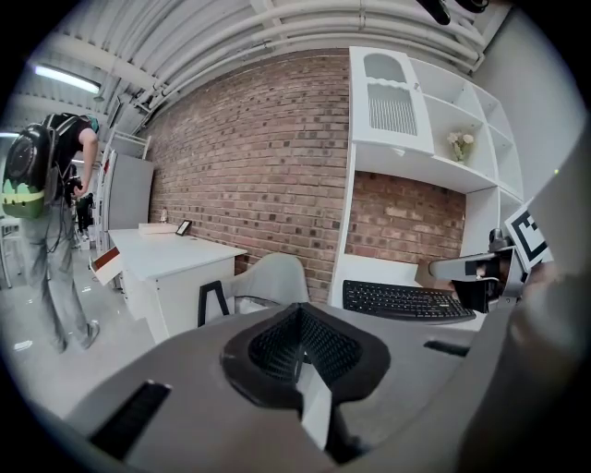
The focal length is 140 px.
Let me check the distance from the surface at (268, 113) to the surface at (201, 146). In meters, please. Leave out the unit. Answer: 0.67
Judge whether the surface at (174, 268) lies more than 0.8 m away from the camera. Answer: no
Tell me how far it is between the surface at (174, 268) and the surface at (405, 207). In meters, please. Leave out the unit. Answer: 1.11
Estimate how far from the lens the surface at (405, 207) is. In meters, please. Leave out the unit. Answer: 0.63
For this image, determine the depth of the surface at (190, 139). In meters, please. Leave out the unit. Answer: 1.02
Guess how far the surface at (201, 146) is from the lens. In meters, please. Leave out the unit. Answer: 0.98
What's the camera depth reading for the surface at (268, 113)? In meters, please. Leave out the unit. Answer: 0.80
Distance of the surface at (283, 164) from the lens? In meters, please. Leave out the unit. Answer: 0.80
